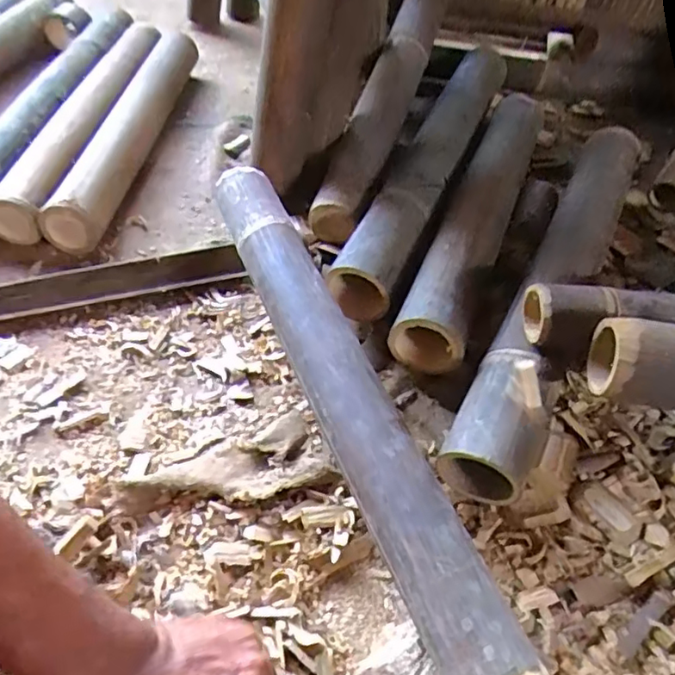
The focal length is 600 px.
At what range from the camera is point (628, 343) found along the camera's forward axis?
475mm

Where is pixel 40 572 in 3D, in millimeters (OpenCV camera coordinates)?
(-153, 121, 309)

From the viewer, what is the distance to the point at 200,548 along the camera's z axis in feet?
1.733

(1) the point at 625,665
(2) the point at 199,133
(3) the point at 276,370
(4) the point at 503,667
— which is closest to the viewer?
(4) the point at 503,667

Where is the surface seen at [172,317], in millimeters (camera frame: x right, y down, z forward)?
(-191, -23, 695)

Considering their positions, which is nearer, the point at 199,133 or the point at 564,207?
the point at 564,207

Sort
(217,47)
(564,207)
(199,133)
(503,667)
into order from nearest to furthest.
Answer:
(503,667), (564,207), (199,133), (217,47)

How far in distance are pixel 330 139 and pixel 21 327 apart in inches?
17.86

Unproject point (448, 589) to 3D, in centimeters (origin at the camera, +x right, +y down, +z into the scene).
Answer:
(7.4, 16.8, 40.0)

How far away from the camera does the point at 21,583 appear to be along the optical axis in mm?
302

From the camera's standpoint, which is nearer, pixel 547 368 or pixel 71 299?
pixel 547 368

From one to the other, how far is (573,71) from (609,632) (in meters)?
0.874

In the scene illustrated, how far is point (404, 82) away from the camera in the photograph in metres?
0.838

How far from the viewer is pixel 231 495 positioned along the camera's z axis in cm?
54.5

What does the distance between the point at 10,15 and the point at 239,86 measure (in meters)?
0.381

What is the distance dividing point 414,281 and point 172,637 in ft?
1.410

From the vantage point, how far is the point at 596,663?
48.2 cm

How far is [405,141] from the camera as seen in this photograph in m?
0.853

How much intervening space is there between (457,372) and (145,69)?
707mm

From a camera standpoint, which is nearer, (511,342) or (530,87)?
(511,342)

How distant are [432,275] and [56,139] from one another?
1.763 ft

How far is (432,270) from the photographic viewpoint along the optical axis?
0.643 m

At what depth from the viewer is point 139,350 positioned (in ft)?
2.167
